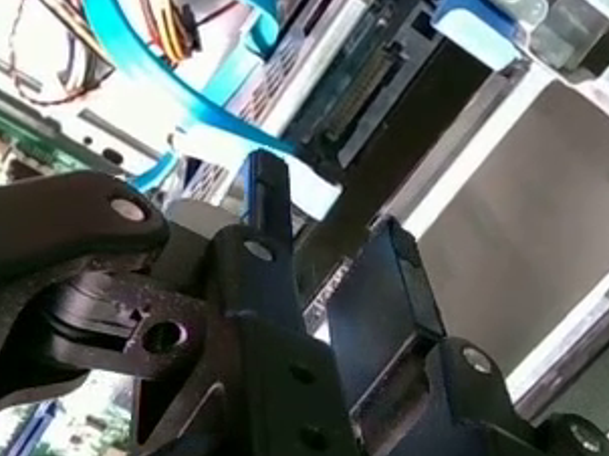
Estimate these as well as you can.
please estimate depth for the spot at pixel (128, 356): 0.110 metres
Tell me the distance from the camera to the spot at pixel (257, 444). 0.077 metres
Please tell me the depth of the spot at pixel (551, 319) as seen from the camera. 0.197 metres
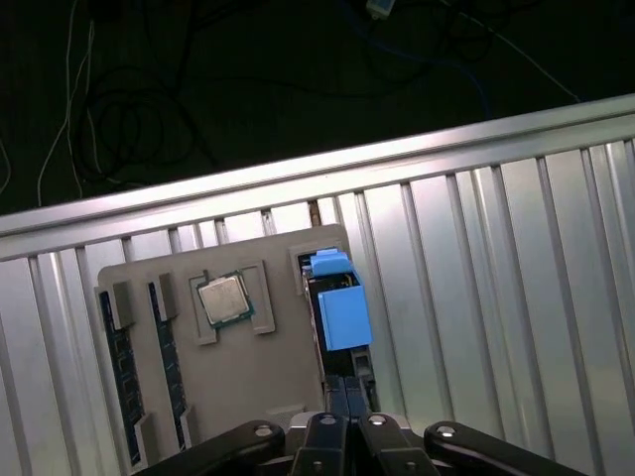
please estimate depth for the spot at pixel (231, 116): 1.138 metres
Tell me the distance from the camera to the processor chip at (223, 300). 0.309 metres
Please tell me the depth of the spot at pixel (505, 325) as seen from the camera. 0.334 metres
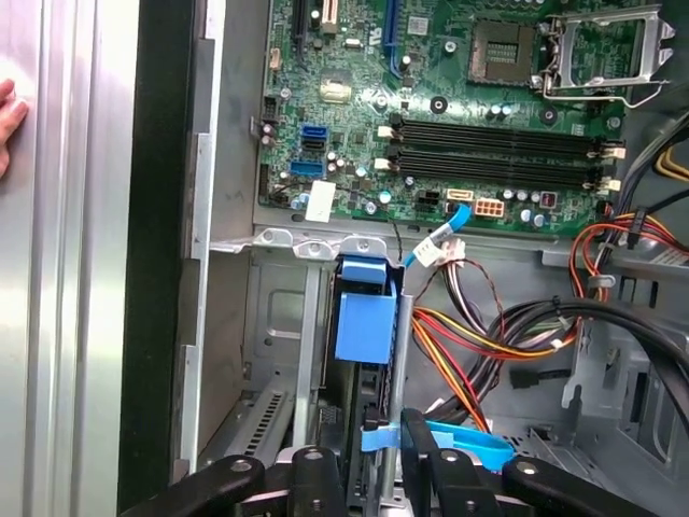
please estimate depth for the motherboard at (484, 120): 0.287 metres
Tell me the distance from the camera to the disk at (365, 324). 0.162 metres
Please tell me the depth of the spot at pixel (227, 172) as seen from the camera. 0.239 metres
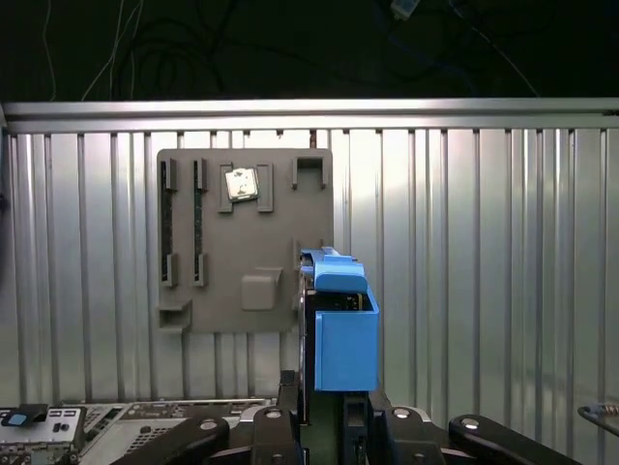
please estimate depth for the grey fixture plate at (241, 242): 0.450 metres
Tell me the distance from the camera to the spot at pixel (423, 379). 0.467 metres
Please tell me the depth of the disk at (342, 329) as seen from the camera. 0.114 metres
